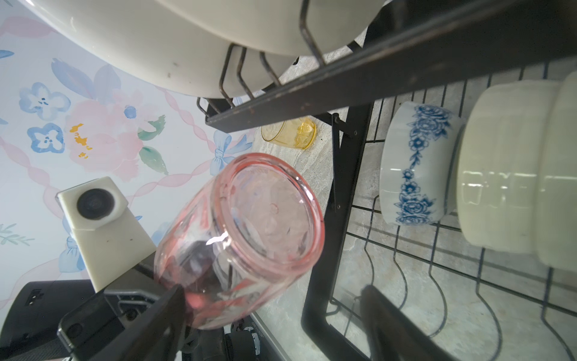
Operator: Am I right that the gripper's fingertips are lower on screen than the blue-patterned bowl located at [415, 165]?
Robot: Yes.
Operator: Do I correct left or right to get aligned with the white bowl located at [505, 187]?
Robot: The white bowl located at [505, 187]? right.
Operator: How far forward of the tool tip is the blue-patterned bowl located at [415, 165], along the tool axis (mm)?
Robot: 80 millimetres along the approach axis.
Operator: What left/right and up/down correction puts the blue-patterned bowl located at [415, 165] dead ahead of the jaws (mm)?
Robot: That's 112 millimetres to the right and 27 millimetres up.
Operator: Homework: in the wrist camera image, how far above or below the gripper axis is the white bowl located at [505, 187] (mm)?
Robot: Offset is 32 millimetres up.
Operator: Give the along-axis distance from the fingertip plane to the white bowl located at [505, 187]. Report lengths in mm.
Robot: The white bowl located at [505, 187]: 38 millimetres.
